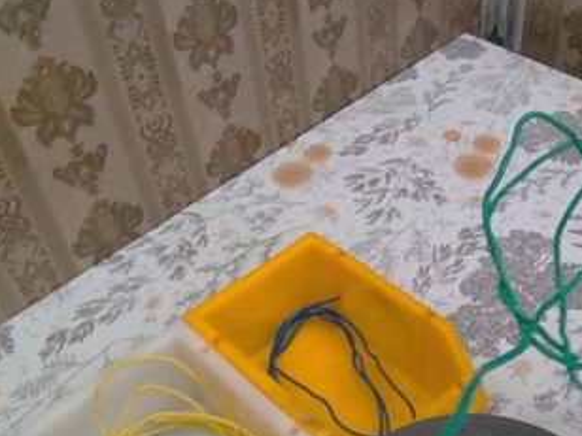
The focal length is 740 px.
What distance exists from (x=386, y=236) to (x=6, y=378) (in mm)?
326

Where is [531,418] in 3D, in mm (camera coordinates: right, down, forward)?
(175, 147, 513)

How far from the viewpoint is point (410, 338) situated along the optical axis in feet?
1.705

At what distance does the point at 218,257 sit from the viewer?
0.673 m

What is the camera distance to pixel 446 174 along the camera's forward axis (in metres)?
0.723

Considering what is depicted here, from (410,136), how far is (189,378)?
37.9cm

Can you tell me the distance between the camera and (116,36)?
601 millimetres

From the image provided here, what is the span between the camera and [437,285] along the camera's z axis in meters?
0.618

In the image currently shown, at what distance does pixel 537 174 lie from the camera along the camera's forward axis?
708 mm

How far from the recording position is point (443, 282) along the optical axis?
619mm

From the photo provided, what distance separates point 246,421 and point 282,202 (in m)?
0.283

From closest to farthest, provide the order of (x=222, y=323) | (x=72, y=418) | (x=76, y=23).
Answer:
(x=72, y=418), (x=222, y=323), (x=76, y=23)

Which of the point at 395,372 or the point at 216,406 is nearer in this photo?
the point at 216,406

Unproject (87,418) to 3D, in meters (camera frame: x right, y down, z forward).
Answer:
(-0.125, 0.126, 0.486)

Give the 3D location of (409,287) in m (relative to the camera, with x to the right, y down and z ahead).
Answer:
(0.101, 0.060, 0.620)

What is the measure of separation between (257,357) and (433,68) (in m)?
0.452

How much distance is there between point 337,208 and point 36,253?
0.850 ft

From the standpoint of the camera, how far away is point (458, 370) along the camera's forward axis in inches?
19.32

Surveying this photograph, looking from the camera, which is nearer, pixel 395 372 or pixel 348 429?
pixel 348 429

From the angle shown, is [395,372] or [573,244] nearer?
[395,372]

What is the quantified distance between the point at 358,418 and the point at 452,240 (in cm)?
20.3

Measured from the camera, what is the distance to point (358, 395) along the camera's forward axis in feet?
1.772

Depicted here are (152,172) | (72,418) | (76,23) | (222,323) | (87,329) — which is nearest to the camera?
(72,418)
